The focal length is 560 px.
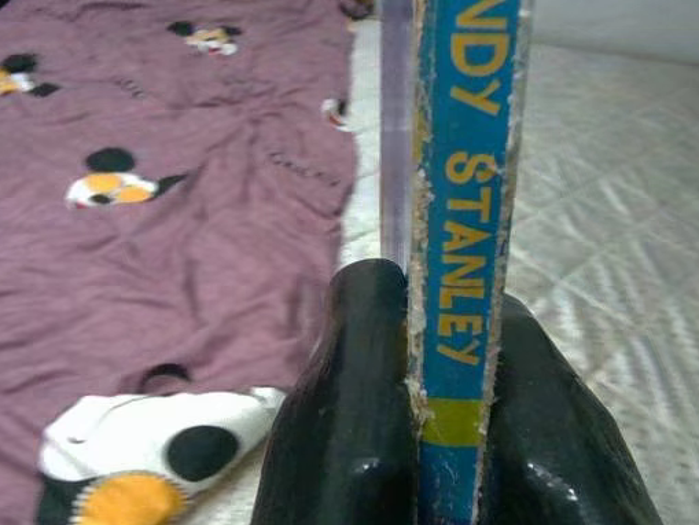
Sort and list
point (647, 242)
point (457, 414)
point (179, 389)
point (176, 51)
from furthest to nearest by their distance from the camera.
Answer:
point (176, 51), point (647, 242), point (179, 389), point (457, 414)

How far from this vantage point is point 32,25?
952mm

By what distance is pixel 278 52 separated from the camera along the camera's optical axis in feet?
3.230

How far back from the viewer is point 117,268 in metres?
0.544

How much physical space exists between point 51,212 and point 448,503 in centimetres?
64.6

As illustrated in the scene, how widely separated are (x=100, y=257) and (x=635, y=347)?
1.767ft

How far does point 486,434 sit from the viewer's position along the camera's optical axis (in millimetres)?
62

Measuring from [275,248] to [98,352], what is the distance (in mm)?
195

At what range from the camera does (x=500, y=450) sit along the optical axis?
60 millimetres

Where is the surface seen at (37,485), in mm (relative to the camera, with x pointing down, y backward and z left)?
(140, -362, 194)

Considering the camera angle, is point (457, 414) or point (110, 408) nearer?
point (457, 414)

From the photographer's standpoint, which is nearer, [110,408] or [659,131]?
[110,408]

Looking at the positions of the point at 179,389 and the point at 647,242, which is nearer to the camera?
the point at 179,389

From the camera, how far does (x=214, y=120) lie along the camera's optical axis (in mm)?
787

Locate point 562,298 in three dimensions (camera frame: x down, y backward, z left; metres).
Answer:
(0.040, -0.595, -0.232)

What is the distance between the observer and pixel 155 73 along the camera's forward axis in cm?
87.0

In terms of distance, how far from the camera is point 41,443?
37.4cm

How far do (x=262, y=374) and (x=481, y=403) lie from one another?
0.400 metres

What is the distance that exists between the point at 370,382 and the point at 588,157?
35.18 inches

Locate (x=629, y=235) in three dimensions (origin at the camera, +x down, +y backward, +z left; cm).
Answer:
(-3.5, -70.2, -36.4)

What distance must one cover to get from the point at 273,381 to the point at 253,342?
46 millimetres

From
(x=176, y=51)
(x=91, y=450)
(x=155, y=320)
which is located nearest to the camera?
(x=91, y=450)

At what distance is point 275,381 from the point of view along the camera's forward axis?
43.8cm
